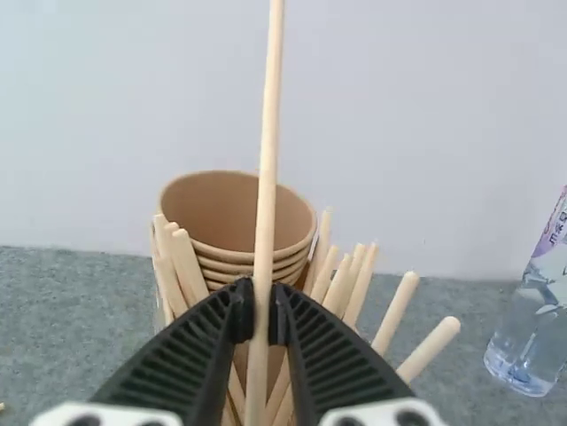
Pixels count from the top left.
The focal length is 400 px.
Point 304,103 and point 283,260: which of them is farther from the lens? point 304,103
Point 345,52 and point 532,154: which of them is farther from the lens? point 532,154
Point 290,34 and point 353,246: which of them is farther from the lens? point 353,246
